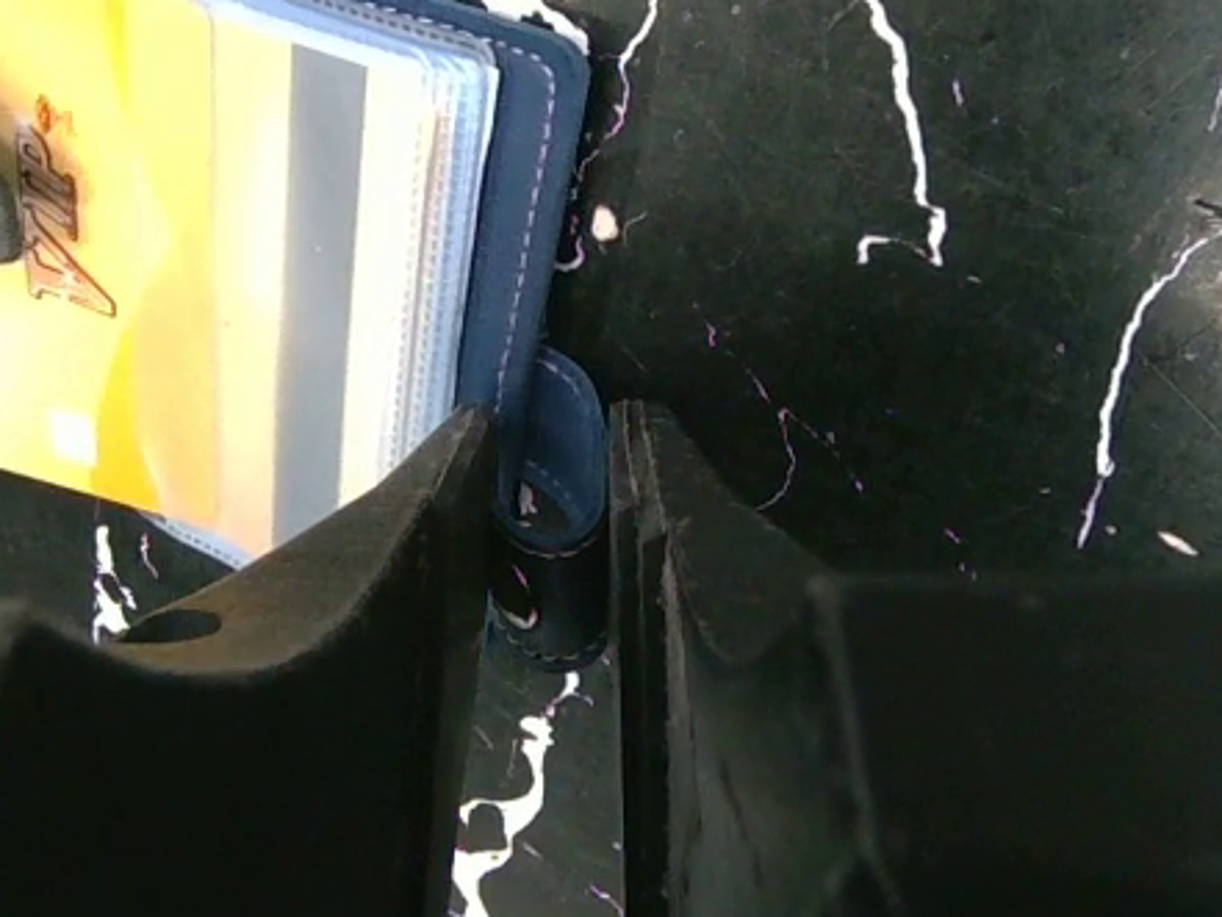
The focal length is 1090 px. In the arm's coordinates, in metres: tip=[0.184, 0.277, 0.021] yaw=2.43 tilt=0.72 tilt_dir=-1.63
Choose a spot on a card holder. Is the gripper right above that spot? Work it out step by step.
Card holder: pixel (544, 405)
Where the gripper would land: (561, 414)
Offset right in the picture: about -0.002 m
Offset up in the picture: about 0.001 m
Picture right, in the arm's axes = (cos(yaw), sin(yaw)) = (cos(2.43), sin(2.43)) = (-0.757, 0.653)
Picture up, in the arm's axes = (-sin(yaw), cos(yaw)) = (-0.653, -0.757)
Move = offset right * picture right + offset up * picture up = -0.002 * (-0.757, 0.653) + 0.001 * (-0.653, -0.757) = (0.001, -0.002) m
Target = tip + move = (0.184, 0.277) + (0.001, -0.002) = (0.185, 0.275) m
Length of the move = sqrt(0.001^2 + (-0.002)^2) = 0.002 m
Lined up (within 0.02 m)? 0.002 < 0.02, so yes
